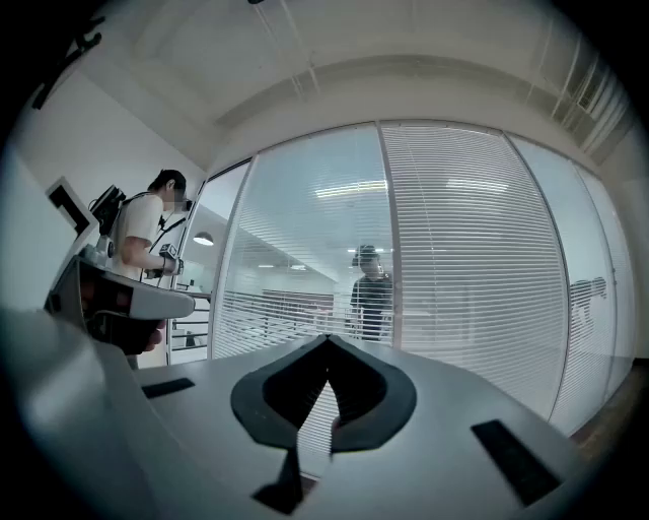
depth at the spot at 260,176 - 41.7 in
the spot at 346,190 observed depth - 30.9 in
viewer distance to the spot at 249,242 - 35.9 in
